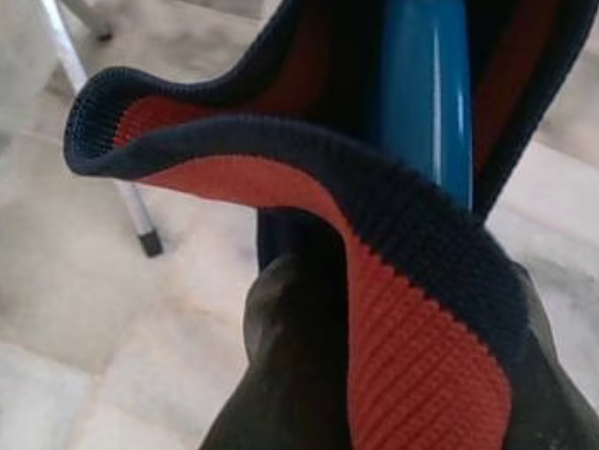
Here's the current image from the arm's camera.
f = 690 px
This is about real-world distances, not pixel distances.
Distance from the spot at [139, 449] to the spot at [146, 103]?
73.6 centimetres
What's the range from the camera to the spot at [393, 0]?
7.2 centimetres
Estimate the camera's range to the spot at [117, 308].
84.5 centimetres
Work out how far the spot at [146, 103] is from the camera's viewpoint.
8.7 centimetres
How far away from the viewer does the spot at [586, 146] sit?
91.3 centimetres
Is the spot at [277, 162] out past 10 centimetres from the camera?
No
